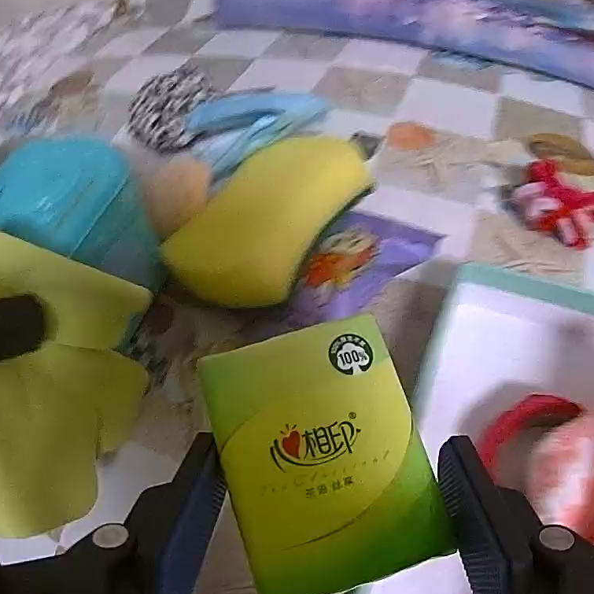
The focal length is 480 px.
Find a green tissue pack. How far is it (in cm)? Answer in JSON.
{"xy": [326, 461], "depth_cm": 10.4}
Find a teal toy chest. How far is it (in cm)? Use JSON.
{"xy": [67, 195], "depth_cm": 16.7}
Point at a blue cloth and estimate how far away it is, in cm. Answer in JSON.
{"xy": [256, 120], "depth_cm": 23.7}
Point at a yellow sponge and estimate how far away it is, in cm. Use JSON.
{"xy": [271, 226], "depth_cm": 20.5}
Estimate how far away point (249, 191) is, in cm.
22.8
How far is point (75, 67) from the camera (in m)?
0.401
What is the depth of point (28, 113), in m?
0.366
